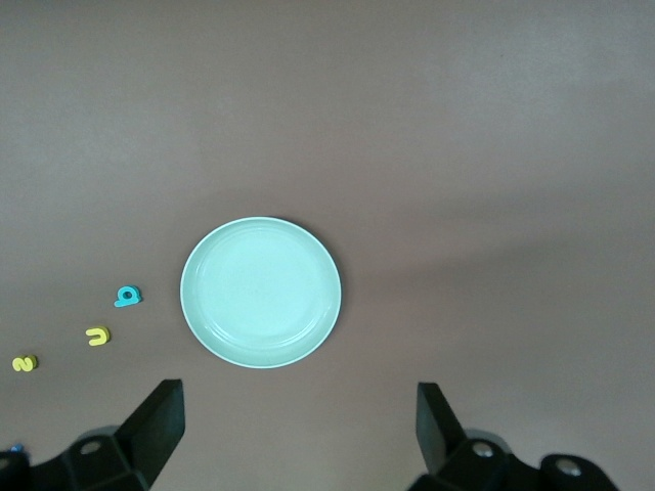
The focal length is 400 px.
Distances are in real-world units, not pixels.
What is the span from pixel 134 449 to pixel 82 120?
46.8cm

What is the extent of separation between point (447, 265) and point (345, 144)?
0.21 m

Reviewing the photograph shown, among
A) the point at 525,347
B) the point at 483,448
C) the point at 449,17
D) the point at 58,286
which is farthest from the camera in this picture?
the point at 525,347

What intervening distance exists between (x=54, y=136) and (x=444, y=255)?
1.637 feet

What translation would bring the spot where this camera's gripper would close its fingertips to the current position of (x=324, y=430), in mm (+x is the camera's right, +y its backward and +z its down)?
(3, -403, 204)

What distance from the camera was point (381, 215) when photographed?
503mm

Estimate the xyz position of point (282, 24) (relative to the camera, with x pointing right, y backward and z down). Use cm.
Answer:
(-5.4, -45.0, -25.5)

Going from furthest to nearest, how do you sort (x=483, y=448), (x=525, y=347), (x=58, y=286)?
(x=525, y=347), (x=58, y=286), (x=483, y=448)

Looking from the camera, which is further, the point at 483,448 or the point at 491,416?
the point at 491,416

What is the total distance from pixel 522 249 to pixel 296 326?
0.32 m

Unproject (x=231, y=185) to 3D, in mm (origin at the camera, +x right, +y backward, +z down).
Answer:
(-121, -486, -75)

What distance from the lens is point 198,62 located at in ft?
1.49

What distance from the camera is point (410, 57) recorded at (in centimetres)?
46.4

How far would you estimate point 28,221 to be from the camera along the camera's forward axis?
1.585 ft

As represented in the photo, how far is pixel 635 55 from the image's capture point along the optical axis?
47.6 centimetres

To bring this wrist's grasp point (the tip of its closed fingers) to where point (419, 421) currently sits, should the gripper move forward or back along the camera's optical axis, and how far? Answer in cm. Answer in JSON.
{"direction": "back", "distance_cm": 2.2}

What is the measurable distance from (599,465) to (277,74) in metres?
0.73

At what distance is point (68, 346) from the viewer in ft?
1.71

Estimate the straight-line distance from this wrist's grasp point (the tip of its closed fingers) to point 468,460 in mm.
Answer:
79

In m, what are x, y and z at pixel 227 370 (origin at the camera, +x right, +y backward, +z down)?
(-0.140, -0.540, 0.169)

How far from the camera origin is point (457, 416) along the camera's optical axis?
57.2 centimetres

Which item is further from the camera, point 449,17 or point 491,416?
point 491,416

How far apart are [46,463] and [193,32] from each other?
46.2 centimetres

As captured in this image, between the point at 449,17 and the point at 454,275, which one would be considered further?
the point at 454,275

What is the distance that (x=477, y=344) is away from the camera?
0.55m

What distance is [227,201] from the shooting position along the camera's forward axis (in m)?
0.49

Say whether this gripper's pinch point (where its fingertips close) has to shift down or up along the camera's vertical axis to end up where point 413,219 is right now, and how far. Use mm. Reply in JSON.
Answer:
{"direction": "up", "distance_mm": 95}
